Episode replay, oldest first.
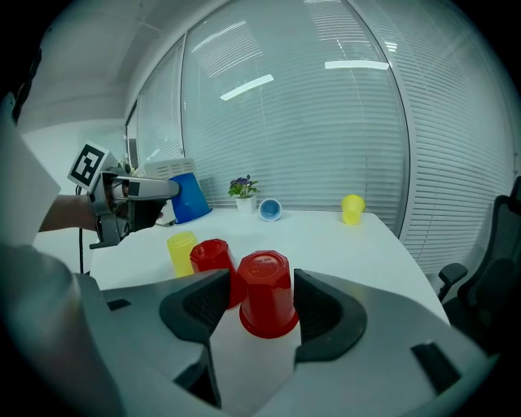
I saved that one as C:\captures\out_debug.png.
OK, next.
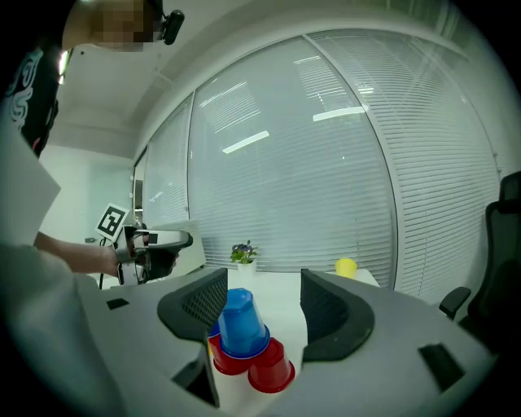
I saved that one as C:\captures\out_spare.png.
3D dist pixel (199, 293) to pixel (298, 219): 46 centimetres.
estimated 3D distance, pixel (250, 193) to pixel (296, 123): 39 centimetres.
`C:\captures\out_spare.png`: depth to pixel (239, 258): 47 centimetres.
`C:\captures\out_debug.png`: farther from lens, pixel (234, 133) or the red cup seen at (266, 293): Pixel (234, 133).
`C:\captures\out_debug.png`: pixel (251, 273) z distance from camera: 9 centimetres.
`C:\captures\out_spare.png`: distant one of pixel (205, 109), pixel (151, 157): Pixel (151, 157).
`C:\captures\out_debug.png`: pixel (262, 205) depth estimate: 39 centimetres.
